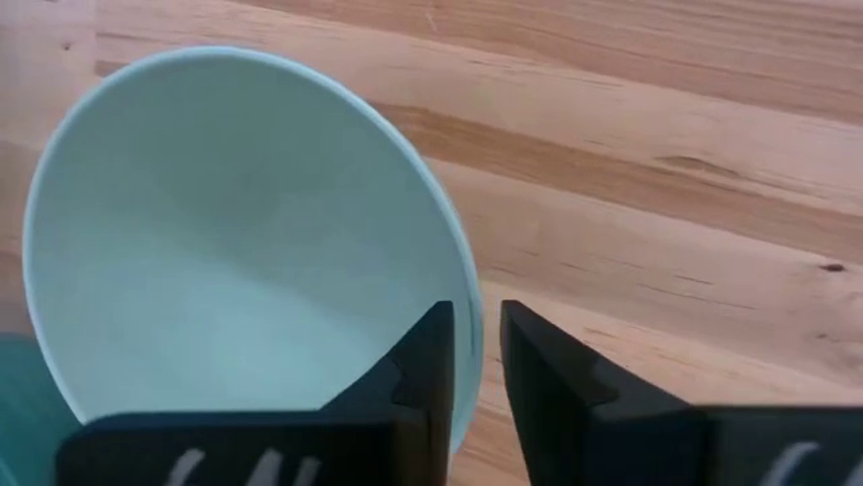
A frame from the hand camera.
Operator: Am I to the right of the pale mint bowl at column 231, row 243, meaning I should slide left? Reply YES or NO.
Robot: YES
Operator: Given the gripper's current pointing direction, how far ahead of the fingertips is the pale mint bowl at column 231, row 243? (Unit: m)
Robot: about 0.074m
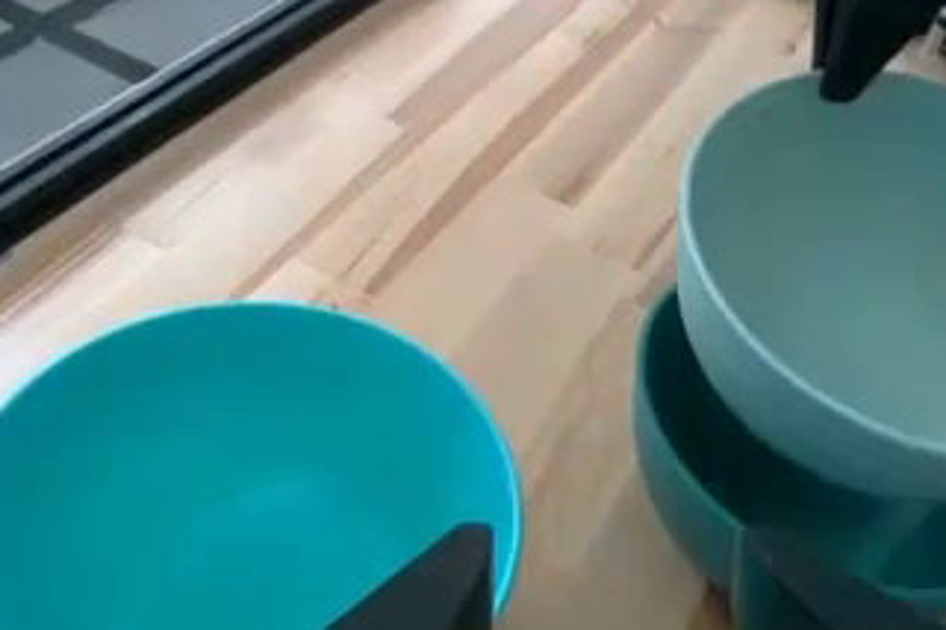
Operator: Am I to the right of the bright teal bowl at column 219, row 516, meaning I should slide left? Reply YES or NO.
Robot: YES
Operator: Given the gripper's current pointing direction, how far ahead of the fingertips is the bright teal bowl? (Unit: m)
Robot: about 0.185m
